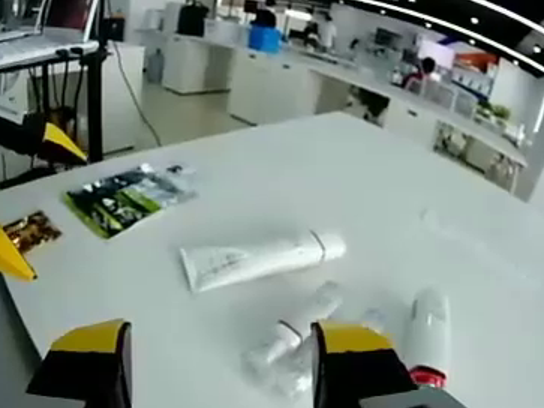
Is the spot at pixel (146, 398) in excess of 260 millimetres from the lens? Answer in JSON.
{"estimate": false}

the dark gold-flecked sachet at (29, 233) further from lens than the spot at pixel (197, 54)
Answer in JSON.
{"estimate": false}

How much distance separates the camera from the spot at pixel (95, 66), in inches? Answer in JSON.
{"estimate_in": 21.9}

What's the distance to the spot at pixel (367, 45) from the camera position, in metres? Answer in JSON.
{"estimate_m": 4.773}

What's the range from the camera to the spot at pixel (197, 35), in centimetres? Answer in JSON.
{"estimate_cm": 327.8}

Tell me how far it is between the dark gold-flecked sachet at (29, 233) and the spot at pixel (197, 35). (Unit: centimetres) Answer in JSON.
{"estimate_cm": 365.9}

